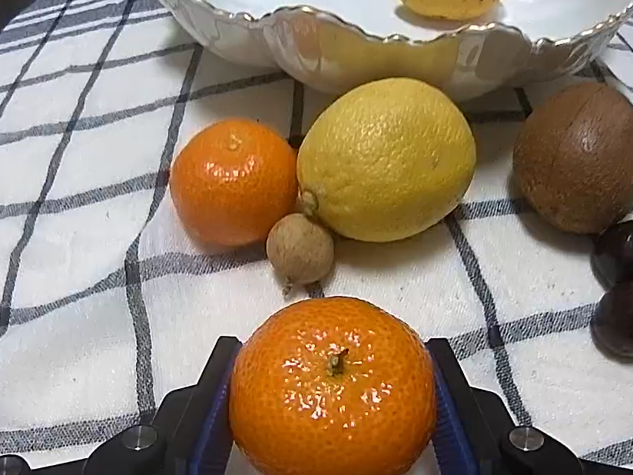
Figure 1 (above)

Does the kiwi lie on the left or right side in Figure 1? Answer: right
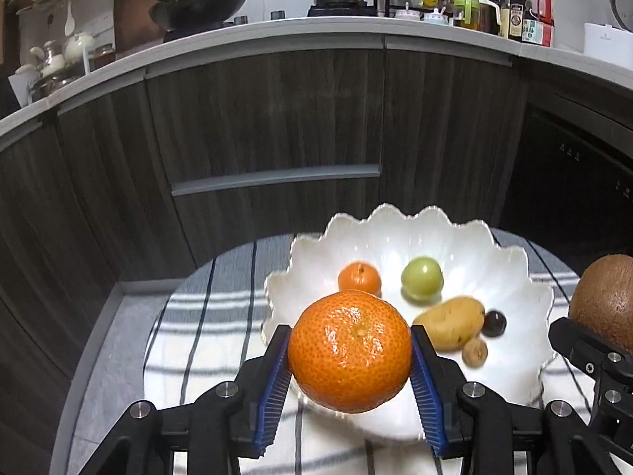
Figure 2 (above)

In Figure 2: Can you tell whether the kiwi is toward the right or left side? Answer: right
